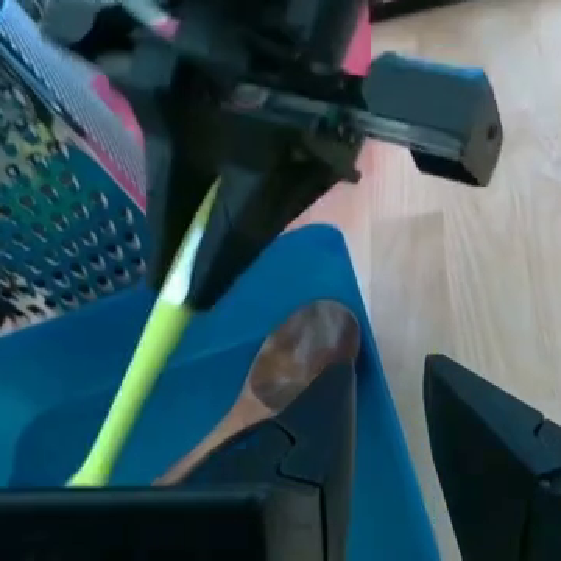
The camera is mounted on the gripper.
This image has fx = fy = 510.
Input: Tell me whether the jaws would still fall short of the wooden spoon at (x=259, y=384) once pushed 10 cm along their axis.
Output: yes
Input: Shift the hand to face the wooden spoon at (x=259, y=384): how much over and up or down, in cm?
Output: 5.3 cm left / 8.9 cm down
